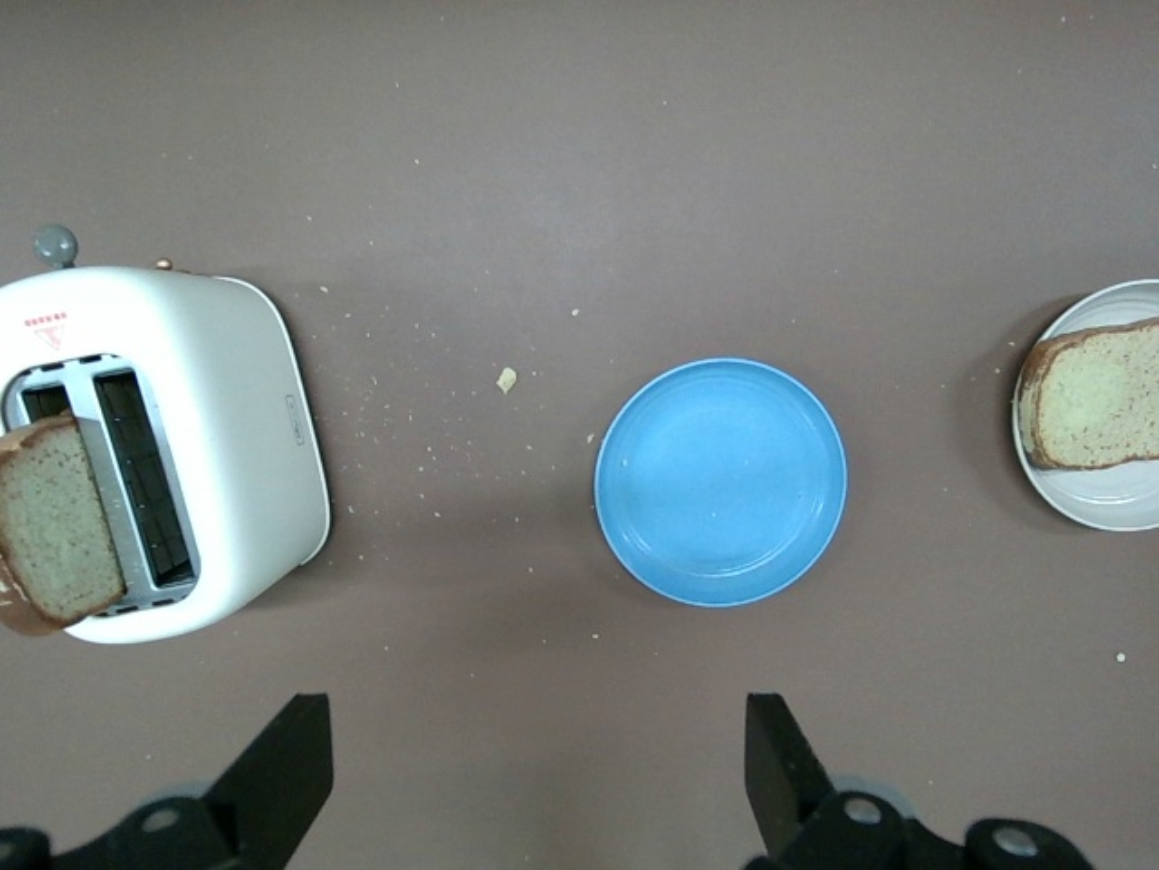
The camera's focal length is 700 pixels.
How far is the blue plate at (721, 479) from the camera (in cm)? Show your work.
True size ≈ 19.9 cm
Opposite edges: (594, 483), (846, 483)
Apparent size = 846 - 594 = 252 px
Distance = focal length * true size / apparent size = 700 * 19.9 / 252 = 55.3 cm
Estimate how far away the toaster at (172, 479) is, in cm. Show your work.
True size ≈ 21.1 cm
Opposite edges: (116, 267), (210, 622)
Apparent size = sqrt((210 - 116)^2 + (622 - 267)^2) = 367 px
Distance = focal length * true size / apparent size = 700 * 21.1 / 367 = 40.2 cm
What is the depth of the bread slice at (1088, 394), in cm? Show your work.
True size ≈ 10.6 cm
Opposite edges: (1088, 330), (1088, 468)
Apparent size = 468 - 330 = 138 px
Distance = focal length * true size / apparent size = 700 * 10.6 / 138 = 53.8 cm
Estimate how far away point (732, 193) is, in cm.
54.0
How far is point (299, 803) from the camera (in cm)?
13.4
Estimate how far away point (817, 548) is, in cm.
56.2
